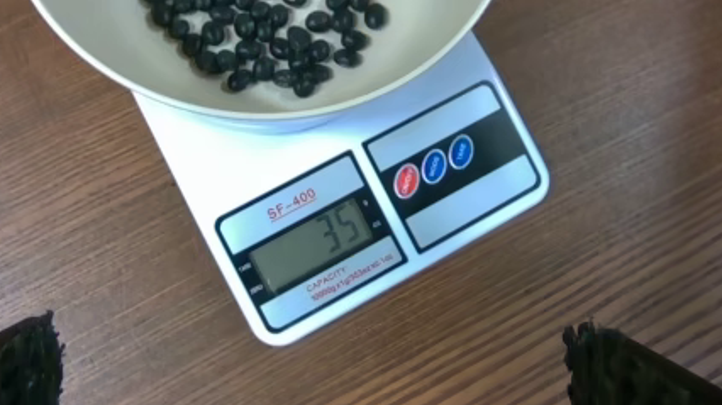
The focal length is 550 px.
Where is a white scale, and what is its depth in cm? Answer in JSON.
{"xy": [339, 204], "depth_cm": 24.2}
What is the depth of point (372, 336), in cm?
25.3
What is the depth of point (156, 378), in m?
0.243
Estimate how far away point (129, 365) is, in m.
0.243
